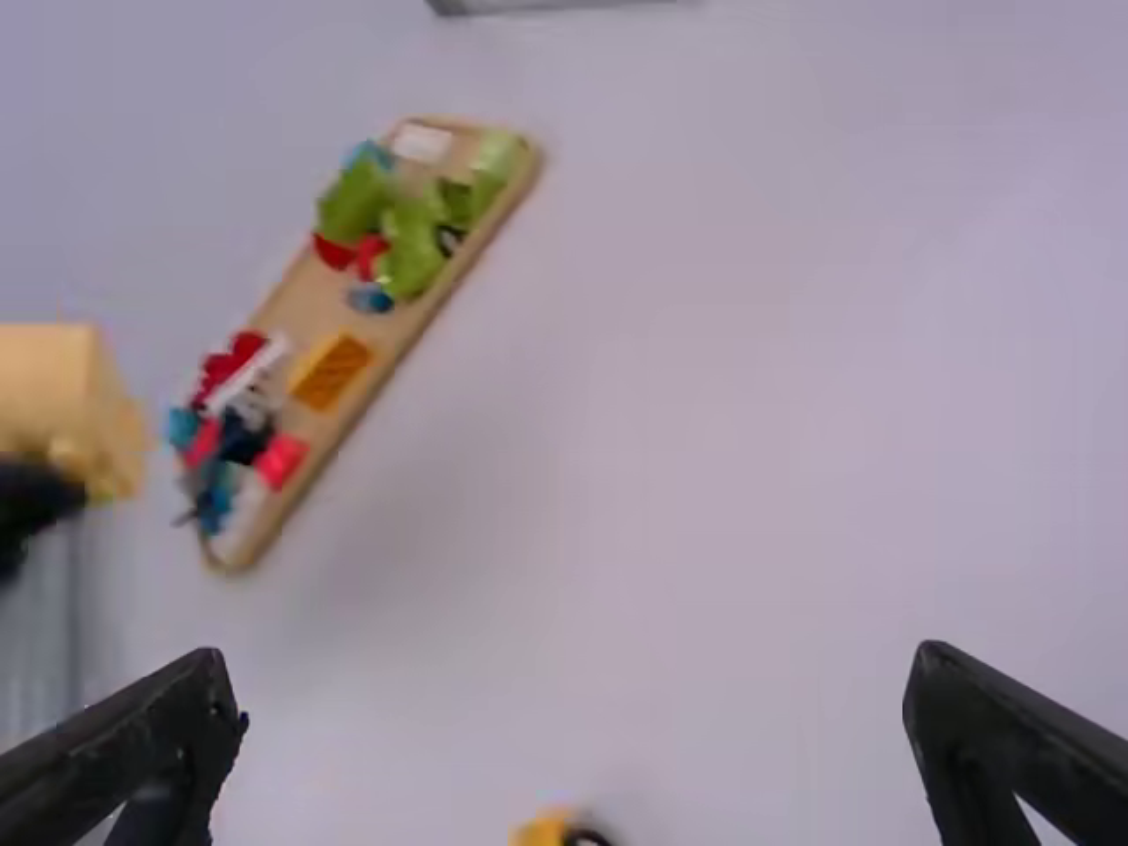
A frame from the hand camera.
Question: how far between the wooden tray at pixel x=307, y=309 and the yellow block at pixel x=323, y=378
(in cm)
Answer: approx. 15.9 centimetres

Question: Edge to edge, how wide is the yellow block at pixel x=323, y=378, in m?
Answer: approx. 0.031 metres

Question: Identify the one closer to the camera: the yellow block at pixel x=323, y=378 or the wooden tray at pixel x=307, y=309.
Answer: the yellow block

